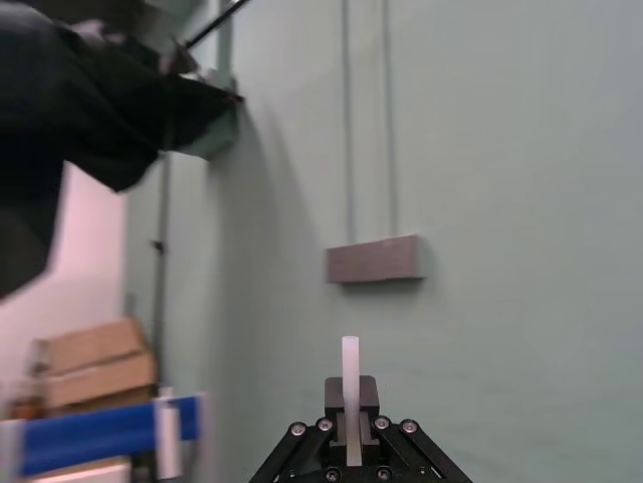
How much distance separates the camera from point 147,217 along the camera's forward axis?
86.54 inches

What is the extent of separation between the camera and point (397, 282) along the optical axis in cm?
84.7

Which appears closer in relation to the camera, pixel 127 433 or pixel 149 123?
pixel 127 433

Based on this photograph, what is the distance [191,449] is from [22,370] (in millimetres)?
1994

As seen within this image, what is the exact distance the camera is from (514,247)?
0.667 m

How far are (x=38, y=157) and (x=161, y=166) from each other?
0.976 meters

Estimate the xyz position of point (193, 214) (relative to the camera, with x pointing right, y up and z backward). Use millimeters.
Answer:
(-564, 141, -1688)

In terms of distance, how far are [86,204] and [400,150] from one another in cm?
224.2

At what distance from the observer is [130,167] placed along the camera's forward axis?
119.8cm

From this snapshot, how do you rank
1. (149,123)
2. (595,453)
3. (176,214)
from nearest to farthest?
(595,453), (149,123), (176,214)

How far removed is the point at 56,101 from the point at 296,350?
889 mm

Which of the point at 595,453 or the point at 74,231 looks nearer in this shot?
the point at 595,453

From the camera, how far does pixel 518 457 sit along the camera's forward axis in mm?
635

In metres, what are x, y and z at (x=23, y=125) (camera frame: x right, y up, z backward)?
(-0.763, 0.310, -0.991)

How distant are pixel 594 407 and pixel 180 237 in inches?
64.18

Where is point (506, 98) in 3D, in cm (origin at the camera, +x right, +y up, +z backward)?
(32.1, 26.5, -69.6)

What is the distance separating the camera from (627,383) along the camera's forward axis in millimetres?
538

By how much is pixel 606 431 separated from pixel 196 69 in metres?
1.280

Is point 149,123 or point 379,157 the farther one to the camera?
point 149,123

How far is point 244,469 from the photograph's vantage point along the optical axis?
48.89 inches

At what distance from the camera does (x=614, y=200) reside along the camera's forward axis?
0.566 m

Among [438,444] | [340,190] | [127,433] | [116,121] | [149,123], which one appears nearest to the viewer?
[127,433]

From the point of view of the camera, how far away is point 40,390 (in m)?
1.797
